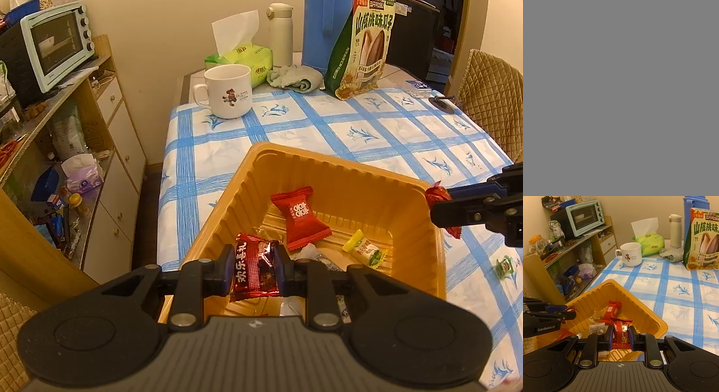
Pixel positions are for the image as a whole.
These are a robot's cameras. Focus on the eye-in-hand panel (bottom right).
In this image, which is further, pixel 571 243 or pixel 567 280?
pixel 567 280

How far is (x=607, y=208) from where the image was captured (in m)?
1.010

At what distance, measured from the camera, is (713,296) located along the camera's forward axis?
296mm

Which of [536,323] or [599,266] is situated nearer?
[536,323]

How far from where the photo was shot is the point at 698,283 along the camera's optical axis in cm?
35.0

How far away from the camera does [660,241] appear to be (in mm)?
501

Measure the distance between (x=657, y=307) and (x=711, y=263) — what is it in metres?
0.327

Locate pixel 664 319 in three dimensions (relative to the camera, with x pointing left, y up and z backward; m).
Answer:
(-0.108, -0.063, -0.282)

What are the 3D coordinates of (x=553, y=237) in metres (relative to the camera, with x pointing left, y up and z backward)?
(0.604, 0.522, -0.862)

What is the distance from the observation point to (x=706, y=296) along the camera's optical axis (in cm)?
30.2

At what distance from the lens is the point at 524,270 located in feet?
2.406

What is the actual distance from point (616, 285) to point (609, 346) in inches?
9.09

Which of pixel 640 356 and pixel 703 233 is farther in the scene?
pixel 703 233

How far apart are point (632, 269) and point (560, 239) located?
65.5 centimetres

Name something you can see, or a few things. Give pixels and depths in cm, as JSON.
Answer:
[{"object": "white printed packet", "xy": [596, 328], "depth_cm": 27.2}, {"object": "bright red snack packet", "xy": [622, 331], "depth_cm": 12.9}]

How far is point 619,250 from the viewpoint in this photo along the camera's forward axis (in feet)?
1.529

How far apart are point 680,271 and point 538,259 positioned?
2.408 ft

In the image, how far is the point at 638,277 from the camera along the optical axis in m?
0.428
